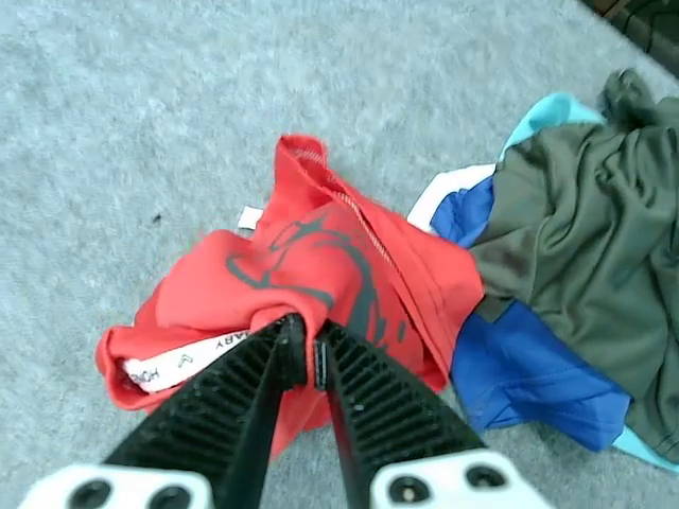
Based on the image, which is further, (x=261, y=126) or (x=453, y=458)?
(x=261, y=126)

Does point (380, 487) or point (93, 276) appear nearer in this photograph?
point (380, 487)

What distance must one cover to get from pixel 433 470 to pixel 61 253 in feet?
1.080

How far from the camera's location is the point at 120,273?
0.336 m

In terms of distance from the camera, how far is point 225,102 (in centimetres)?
37.3

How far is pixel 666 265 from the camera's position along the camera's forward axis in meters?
0.276

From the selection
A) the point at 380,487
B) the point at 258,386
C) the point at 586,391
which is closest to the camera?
the point at 380,487

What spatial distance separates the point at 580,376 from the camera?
0.933 ft

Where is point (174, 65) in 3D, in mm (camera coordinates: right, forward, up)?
(-119, 376, 142)

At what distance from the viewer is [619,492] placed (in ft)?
1.089

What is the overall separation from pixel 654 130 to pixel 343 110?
0.677ft

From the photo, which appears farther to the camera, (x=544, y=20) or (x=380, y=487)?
(x=544, y=20)

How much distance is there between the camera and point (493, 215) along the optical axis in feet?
0.989

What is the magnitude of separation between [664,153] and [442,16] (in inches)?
8.55

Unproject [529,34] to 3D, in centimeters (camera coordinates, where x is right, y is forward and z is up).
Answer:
(17.3, 41.5, 18.3)

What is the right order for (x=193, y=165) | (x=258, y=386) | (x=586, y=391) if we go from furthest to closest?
(x=193, y=165) > (x=586, y=391) > (x=258, y=386)

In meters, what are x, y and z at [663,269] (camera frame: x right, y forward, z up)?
(0.192, 0.276, -0.012)

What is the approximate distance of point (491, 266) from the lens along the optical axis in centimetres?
29.8

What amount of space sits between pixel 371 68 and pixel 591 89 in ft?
0.612

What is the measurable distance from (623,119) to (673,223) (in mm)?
131

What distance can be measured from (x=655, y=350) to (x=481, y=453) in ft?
0.887

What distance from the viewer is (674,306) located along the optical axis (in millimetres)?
282

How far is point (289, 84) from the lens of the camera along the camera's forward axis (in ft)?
1.251
